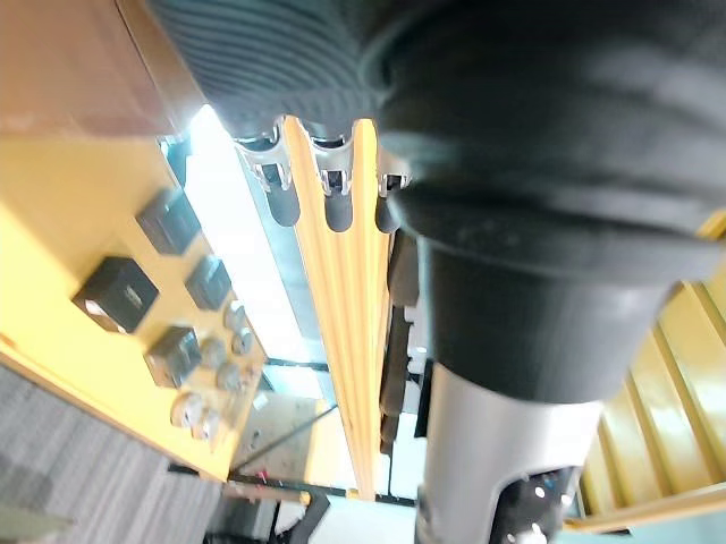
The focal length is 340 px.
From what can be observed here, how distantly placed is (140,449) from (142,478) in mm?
101

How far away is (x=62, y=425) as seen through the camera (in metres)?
0.761

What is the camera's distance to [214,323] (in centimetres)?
95.7

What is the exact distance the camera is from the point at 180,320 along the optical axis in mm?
811

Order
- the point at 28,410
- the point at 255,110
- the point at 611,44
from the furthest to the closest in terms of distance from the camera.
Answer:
the point at 28,410, the point at 255,110, the point at 611,44

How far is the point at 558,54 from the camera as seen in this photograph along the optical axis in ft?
0.145

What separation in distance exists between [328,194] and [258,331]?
1.183 metres

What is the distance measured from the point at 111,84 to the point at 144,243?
1.461 ft

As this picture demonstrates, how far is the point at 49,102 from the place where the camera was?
0.322 metres

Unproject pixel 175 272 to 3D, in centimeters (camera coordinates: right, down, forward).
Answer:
(-45.1, -2.5, 77.6)

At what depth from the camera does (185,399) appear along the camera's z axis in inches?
32.99

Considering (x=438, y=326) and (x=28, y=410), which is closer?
(x=438, y=326)

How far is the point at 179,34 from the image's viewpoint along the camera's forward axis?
6.7 centimetres

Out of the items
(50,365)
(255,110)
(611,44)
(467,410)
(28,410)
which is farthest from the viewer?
(28,410)

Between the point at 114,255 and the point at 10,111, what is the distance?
31.5 centimetres

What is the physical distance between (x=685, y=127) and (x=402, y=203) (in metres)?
0.042

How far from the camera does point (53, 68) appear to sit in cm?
29.5

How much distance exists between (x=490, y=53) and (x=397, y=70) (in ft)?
0.063

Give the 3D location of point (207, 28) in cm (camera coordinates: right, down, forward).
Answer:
(-3.2, -4.9, 6.5)

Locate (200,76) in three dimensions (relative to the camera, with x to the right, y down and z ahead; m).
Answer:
(-0.041, -0.049, 0.080)

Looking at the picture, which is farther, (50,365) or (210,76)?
(50,365)

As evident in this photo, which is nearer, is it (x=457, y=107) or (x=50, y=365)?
(x=457, y=107)

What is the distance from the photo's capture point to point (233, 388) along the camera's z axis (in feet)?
3.583
